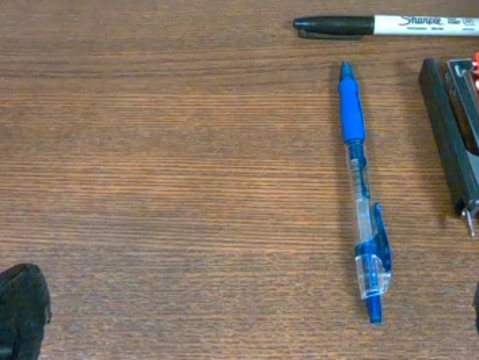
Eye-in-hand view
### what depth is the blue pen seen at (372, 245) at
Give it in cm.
Around 20.0 cm

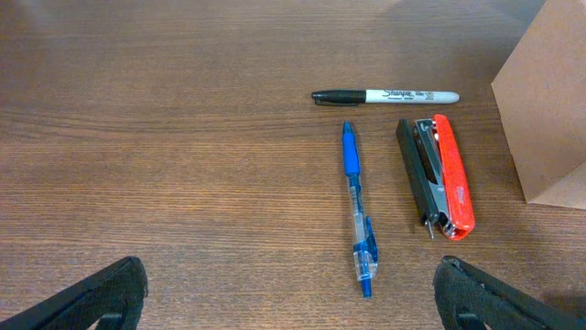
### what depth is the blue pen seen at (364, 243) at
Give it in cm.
Around 20.1 cm

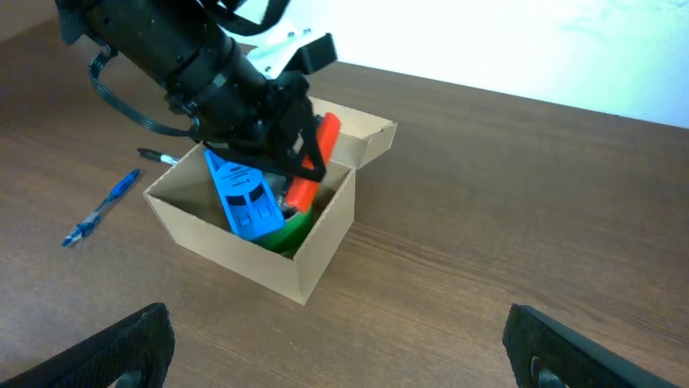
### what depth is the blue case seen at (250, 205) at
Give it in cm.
Around 37.6 cm

